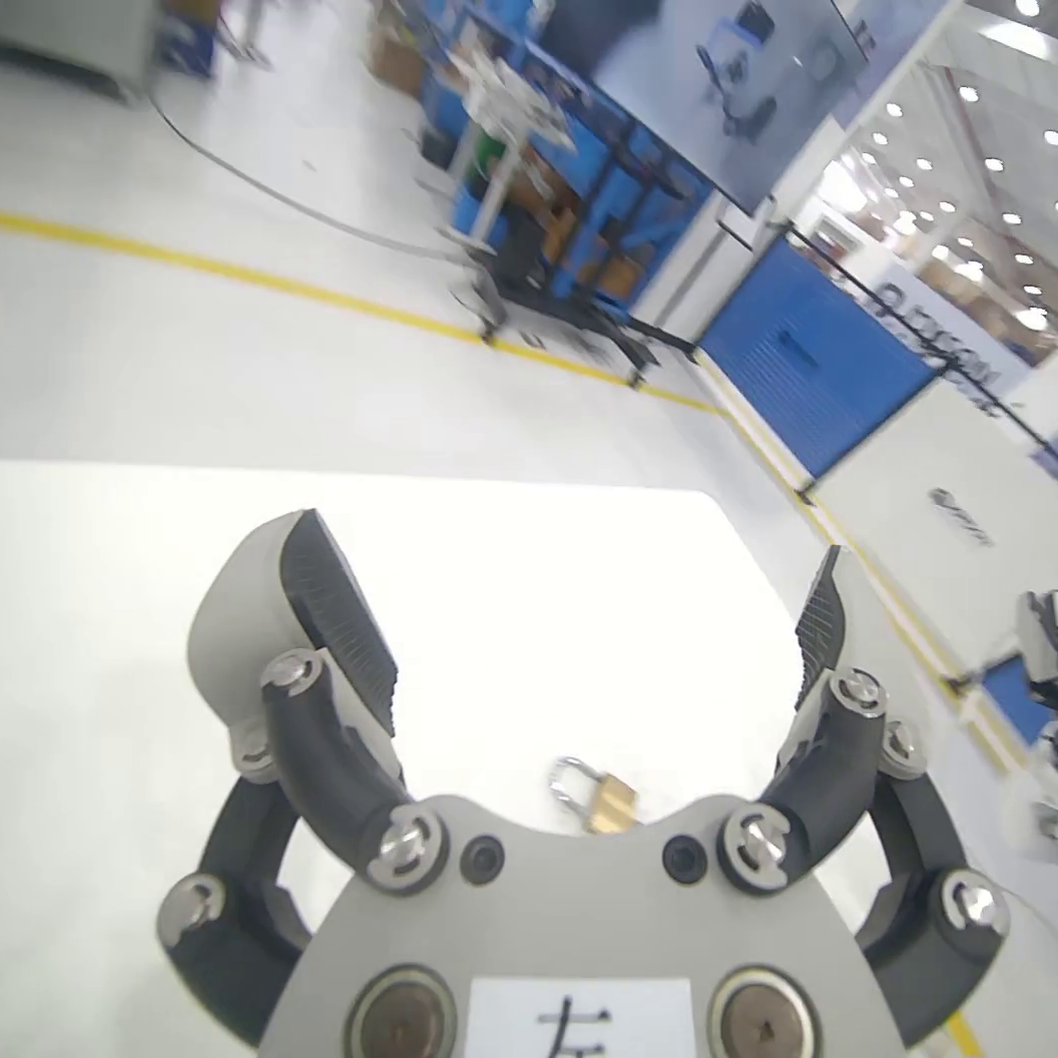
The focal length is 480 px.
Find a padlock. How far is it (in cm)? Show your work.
Position in the image: (610, 814)
Endpoints: (582, 819), (605, 774)
Apparent span = √((605 - 582)² + (819 - 774)²) = 51 px
Real span ≈ 3.8 cm
Depth = focal length · real span / apparent span = 480 · 3.8 / 51 = 35.8 cm
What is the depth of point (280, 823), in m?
0.08
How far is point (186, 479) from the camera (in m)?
0.34
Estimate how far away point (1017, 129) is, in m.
3.19
